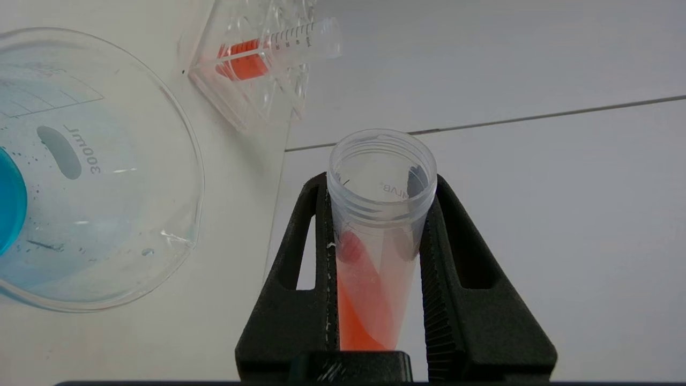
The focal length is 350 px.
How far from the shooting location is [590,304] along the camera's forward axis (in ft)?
0.917

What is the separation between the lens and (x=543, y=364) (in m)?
0.066

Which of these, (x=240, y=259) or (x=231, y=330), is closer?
(x=231, y=330)

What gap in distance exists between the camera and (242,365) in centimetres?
6.9

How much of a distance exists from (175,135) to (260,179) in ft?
0.425

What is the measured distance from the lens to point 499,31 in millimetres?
436

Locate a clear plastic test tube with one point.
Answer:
[378,225]

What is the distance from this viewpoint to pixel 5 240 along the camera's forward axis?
0.514 feet

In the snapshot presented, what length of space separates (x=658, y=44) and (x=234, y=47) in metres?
0.427

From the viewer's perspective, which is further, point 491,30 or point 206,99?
point 491,30

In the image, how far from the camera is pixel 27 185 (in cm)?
16.5

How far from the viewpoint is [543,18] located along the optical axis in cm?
42.3

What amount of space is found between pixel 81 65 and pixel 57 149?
6.6cm

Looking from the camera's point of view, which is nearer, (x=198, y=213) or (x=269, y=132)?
(x=198, y=213)

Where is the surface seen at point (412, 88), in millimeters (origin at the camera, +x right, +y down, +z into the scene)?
(84, -137, 438)

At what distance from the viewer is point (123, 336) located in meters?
0.211

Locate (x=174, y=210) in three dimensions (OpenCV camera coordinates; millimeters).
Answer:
(-125, 10, 256)
